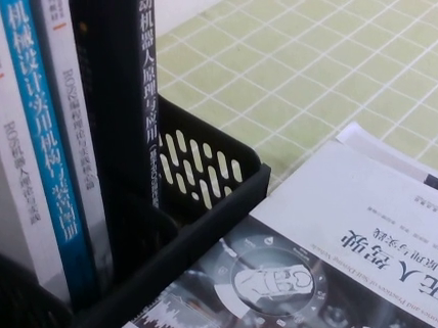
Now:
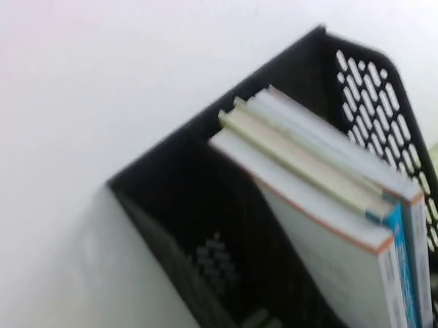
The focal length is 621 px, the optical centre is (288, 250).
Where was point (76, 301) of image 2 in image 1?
out of view
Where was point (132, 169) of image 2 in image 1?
out of view
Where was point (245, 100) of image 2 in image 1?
out of view
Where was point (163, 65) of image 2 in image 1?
out of view
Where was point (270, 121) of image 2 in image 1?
out of view
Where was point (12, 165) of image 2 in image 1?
out of view
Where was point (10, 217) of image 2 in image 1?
out of view
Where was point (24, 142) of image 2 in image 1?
out of view
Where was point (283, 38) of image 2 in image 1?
out of view
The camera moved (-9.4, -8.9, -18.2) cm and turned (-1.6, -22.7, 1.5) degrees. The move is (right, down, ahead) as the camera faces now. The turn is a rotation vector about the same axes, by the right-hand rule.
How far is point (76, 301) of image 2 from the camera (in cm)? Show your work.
In image 1: out of view, so can't triangulate
Depth ≈ 56.0 cm
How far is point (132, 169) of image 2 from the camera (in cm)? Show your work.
In image 1: out of view, so can't triangulate
Depth ≈ 52.0 cm
